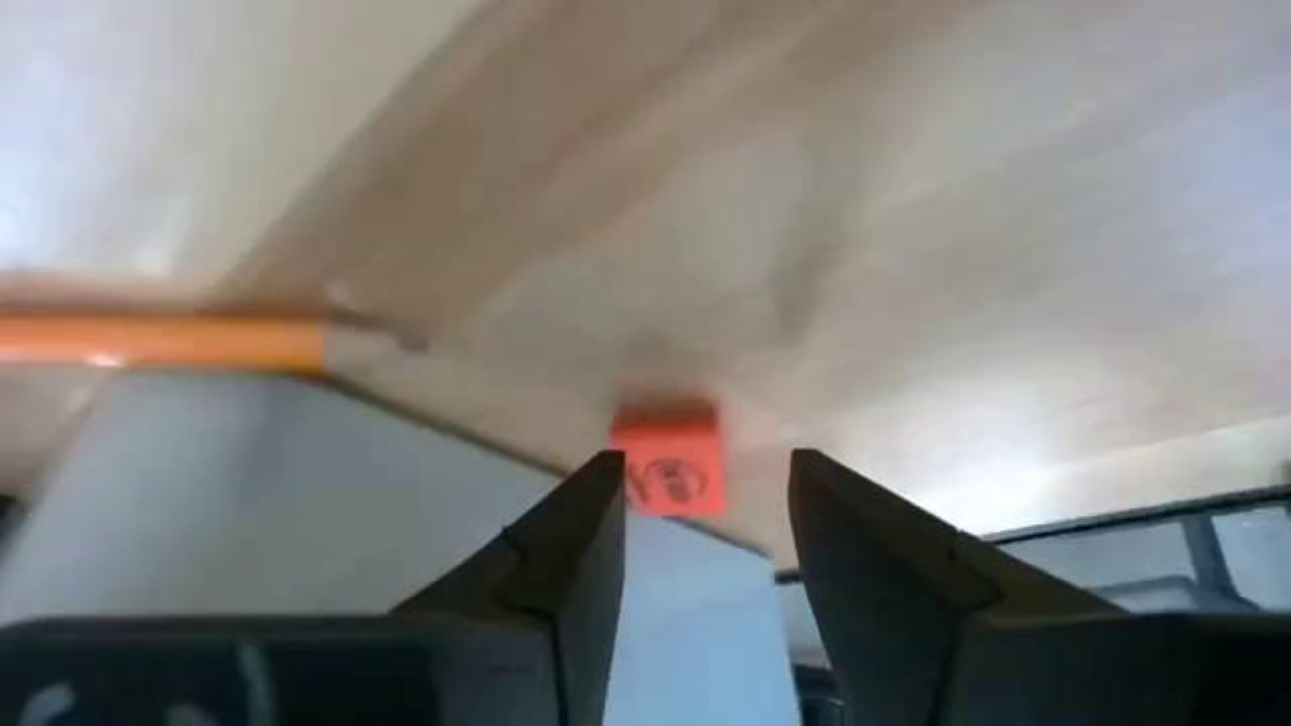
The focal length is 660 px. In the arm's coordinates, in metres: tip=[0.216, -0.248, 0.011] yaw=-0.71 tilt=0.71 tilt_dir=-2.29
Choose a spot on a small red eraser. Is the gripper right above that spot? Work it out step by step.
Small red eraser: pixel (666, 452)
Where the gripper would land: (709, 435)
Offset right in the image ~ -0.007 m
Offset up in the image ~ -0.004 m
Image right, in the arm's axes = (cos(yaw), sin(yaw)) = (cos(-0.71), sin(-0.71)) = (0.758, -0.652)
Image up, in the arm's axes = (-sin(yaw), cos(yaw)) = (0.652, 0.758)
Move = offset right * image right + offset up * image up = -0.007 * (0.758, -0.652) + (-0.004) * (0.652, 0.758) = (-0.008, 0.002) m
New position = tip + move = (0.216, -0.248) + (-0.008, 0.002) = (0.208, -0.246) m
Distance to move = sqrt((-0.008)**2 + 0.002**2) = 0.008 m
Lined up (within 0.02 m)? 0.008 < 0.02, so yes
